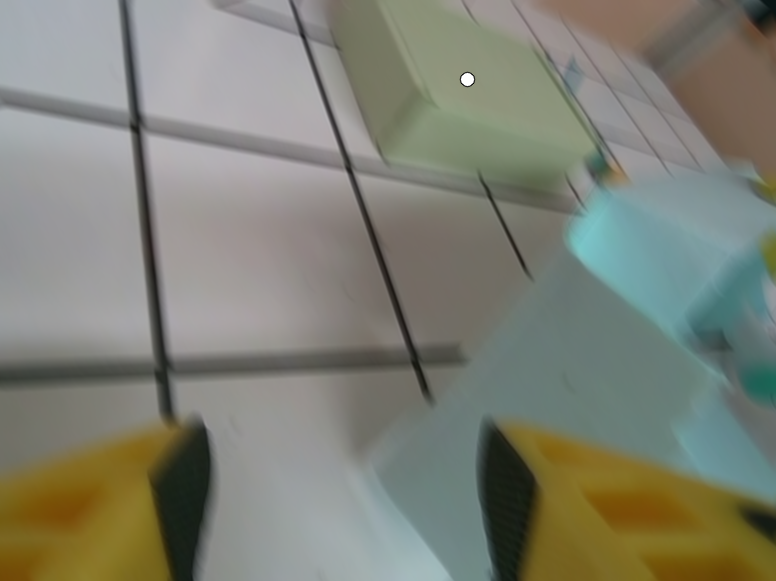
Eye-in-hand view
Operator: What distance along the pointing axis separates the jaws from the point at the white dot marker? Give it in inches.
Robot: 9.3 inches
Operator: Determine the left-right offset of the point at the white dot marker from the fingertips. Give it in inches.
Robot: Right: 2.6 inches
